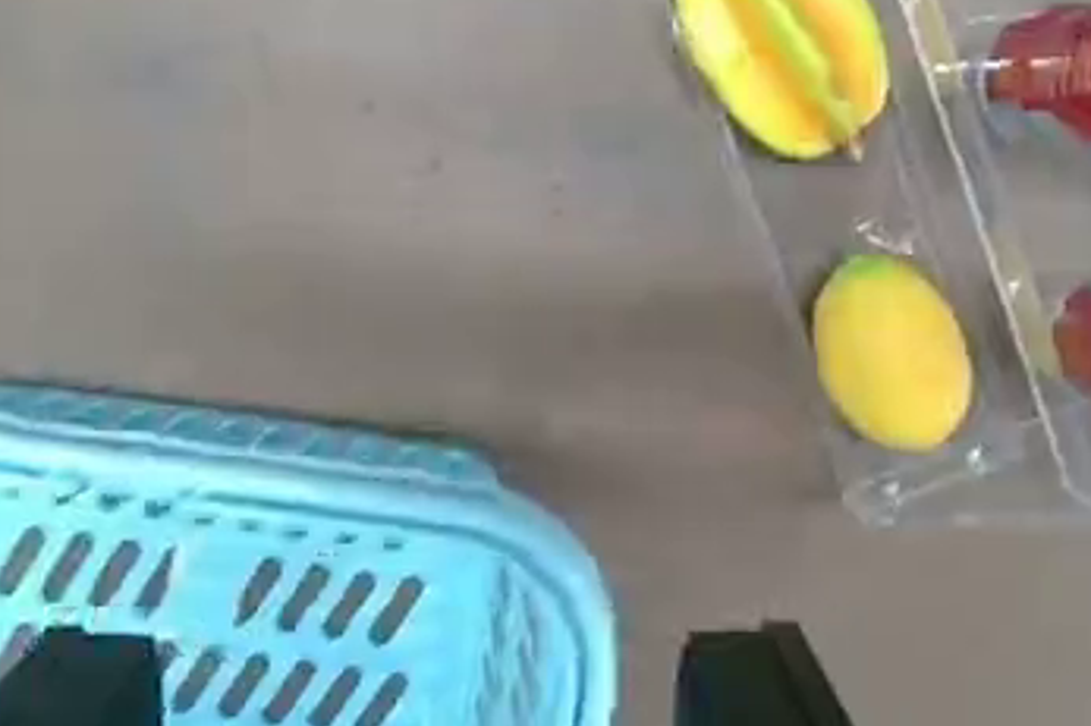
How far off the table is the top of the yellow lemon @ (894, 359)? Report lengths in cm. 6.7 cm.
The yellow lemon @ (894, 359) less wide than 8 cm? Yes.
